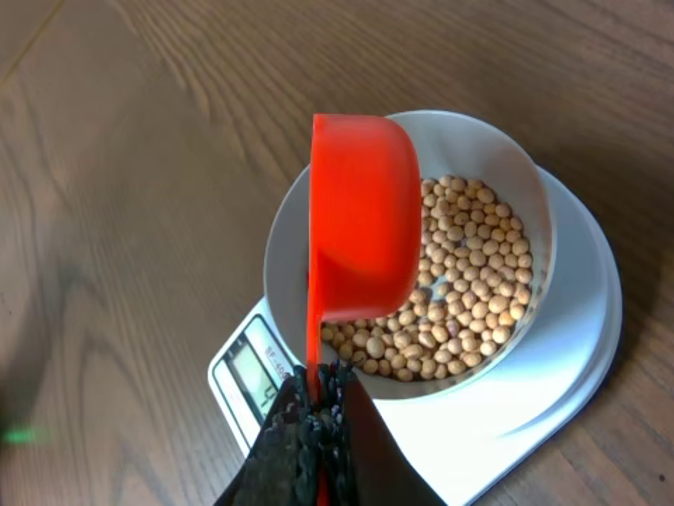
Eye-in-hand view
Q: Which object, the spot at (177, 30) or the spot at (72, 420), has more distance to the camera?
A: the spot at (177, 30)
